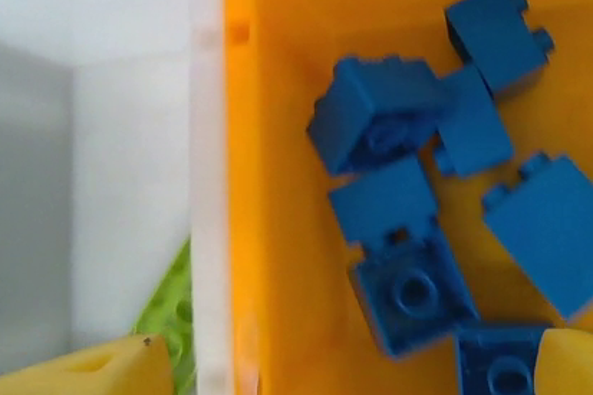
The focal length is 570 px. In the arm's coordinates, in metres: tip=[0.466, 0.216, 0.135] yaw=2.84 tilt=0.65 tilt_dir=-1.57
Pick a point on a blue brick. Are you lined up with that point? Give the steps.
Blue brick: pixel (379, 111)
Going straight down, the gripper lands at: (413, 302)
Gap right in the image ~ -0.003 m
Gap up in the image ~ 0.054 m
Image right, in the arm's axes = (cos(yaw), sin(yaw)) = (cos(2.84), sin(2.84)) = (-0.955, 0.297)
Image up, in the arm's axes = (-sin(yaw), cos(yaw)) = (-0.297, -0.955)
Move = gap right * image right + gap up * image up = -0.003 * (-0.955, 0.297) + 0.054 * (-0.297, -0.955) = (-0.013, -0.052) m
Goal = tip + move = (0.466, 0.216) + (-0.013, -0.052) = (0.453, 0.164) m
Length of the move = sqrt((-0.013)**2 + (-0.052)**2) = 0.054 m
Lined up (within 0.02 m)? 0.054 >= 0.02, so no
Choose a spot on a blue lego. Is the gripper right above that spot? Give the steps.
Blue lego: pixel (560, 230)
Going straight down, the gripper lands at: (413, 302)
Gap right in the image ~ 0.044 m
Gap up in the image ~ 0.022 m
Image right, in the arm's axes = (cos(yaw), sin(yaw)) = (cos(2.84), sin(2.84)) = (-0.955, 0.297)
Image up, in the arm's axes = (-sin(yaw), cos(yaw)) = (-0.297, -0.955)
Move = gap right * image right + gap up * image up = 0.044 * (-0.955, 0.297) + 0.022 * (-0.297, -0.955) = (-0.049, -0.008) m
Goal = tip + move = (0.466, 0.216) + (-0.049, -0.008) = (0.417, 0.208) m
Length of the move = sqrt((-0.049)**2 + (-0.008)**2) = 0.050 m
Lined up (within 0.02 m)? 0.050 >= 0.02, so no
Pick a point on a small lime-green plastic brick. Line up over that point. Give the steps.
Small lime-green plastic brick: pixel (165, 316)
Going straight down, the gripper lands at: (413, 302)
Gap right in the image ~ -0.097 m
Gap up in the image ~ -0.008 m
Image right, in the arm's axes = (cos(yaw), sin(yaw)) = (cos(2.84), sin(2.84)) = (-0.955, 0.297)
Image up, in the arm's axes = (-sin(yaw), cos(yaw)) = (-0.297, -0.955)
Move = gap right * image right + gap up * image up = -0.097 * (-0.955, 0.297) + (-0.008) * (-0.297, -0.955) = (0.095, -0.021) m
Goal = tip + move = (0.466, 0.216) + (0.095, -0.021) = (0.561, 0.195) m
Length of the move = sqrt(0.095**2 + (-0.021)**2) = 0.097 m
Lined up before the move (within 0.02 m)? 0.097 >= 0.02, so no
